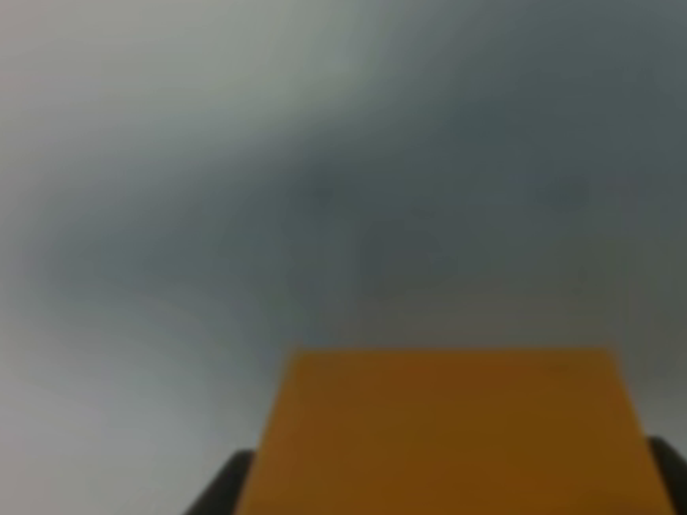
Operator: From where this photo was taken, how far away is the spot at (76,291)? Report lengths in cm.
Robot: About 15.6 cm.
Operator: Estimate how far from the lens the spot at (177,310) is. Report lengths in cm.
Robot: About 15.5 cm.
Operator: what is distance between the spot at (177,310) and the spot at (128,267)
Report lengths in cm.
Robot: About 1.0 cm.
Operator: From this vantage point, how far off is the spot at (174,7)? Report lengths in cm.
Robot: About 14.2 cm.
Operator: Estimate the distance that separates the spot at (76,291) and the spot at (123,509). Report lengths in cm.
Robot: About 3.9 cm.
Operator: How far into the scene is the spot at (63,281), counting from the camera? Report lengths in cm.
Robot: About 15.6 cm.
